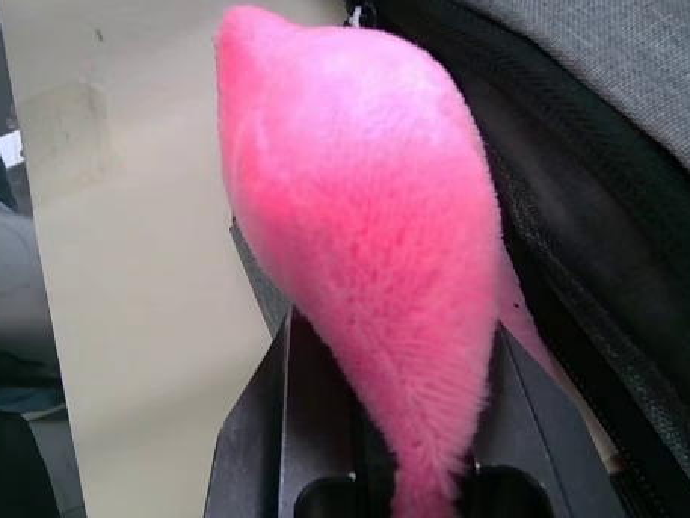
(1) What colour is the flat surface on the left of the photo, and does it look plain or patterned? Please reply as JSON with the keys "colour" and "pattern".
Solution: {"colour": "beige", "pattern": "plain"}
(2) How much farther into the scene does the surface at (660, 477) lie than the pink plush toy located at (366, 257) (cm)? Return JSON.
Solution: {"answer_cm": 4.2}
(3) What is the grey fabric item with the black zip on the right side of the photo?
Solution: Looks like a bag
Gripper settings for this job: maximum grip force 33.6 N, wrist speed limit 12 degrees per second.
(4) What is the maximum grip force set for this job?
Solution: The maximum grip force is set to 33.6 N.
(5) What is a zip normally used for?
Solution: Opening and closing fabric items
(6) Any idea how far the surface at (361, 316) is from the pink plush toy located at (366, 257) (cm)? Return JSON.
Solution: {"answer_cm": 0.6}
